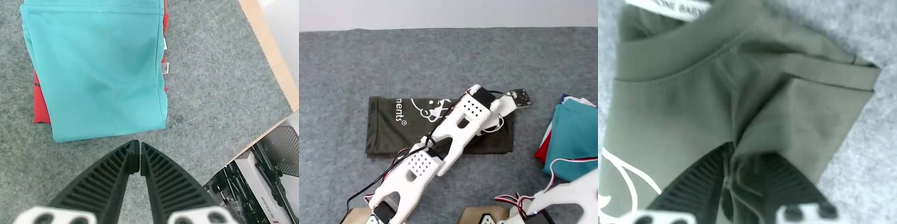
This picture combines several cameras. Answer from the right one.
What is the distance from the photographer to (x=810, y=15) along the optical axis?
0.117 meters

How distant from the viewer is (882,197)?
0.152 m

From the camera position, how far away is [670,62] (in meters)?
0.117

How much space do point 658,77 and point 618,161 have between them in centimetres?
6.4

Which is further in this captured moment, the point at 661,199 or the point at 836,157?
the point at 836,157

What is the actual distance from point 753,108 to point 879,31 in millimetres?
83

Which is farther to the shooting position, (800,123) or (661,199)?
(800,123)

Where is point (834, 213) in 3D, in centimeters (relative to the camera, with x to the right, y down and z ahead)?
(3.1, 3.6, 7.6)

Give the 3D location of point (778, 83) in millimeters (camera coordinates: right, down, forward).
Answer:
(18, -17, 119)

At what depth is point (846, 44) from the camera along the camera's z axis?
0.120 m

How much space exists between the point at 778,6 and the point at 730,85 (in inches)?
1.94

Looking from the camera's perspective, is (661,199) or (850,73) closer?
(661,199)

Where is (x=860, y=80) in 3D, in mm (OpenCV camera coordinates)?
(63, -18, 117)

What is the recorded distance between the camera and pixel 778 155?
11.7 centimetres

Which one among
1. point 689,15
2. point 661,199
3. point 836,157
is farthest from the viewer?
point 836,157

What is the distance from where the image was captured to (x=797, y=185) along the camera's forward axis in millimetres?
92

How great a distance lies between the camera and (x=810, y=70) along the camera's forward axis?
116 millimetres

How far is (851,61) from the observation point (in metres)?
0.116

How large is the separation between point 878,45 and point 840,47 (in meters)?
0.024

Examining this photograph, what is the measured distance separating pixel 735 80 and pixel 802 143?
54mm

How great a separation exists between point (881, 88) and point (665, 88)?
128 millimetres

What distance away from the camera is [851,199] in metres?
0.155

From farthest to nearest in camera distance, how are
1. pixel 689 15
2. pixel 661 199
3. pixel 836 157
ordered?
1. pixel 836 157
2. pixel 689 15
3. pixel 661 199
